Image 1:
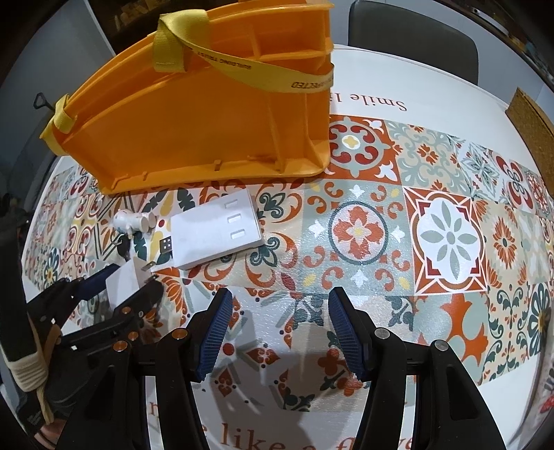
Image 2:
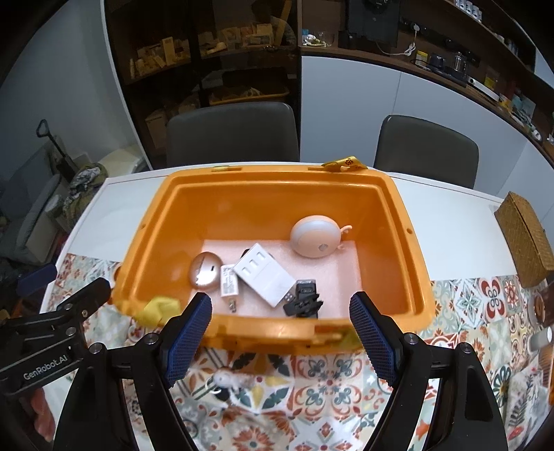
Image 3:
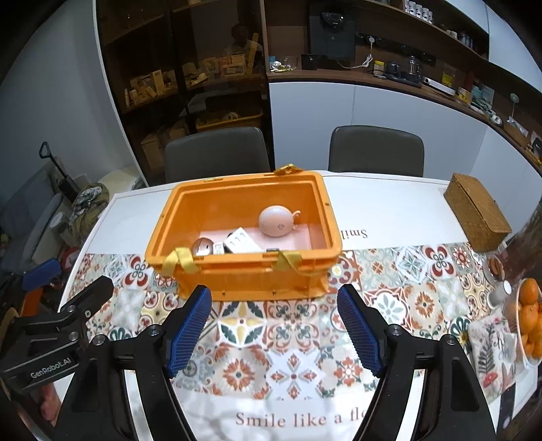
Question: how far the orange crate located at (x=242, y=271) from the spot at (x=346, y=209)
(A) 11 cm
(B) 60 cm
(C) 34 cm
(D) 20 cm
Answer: C

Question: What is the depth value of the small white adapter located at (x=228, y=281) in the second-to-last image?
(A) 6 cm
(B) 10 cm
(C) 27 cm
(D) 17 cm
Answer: C

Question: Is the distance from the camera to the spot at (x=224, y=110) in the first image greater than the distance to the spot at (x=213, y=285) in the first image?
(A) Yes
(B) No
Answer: B

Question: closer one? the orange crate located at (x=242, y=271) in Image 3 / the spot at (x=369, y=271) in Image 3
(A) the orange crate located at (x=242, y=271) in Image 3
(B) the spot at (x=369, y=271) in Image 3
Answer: A

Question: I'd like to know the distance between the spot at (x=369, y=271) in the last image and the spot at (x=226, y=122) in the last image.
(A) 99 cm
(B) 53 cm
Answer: A

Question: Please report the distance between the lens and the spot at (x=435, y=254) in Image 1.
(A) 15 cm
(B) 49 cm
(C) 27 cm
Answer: A

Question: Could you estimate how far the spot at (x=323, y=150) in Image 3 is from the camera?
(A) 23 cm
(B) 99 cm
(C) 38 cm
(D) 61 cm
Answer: B

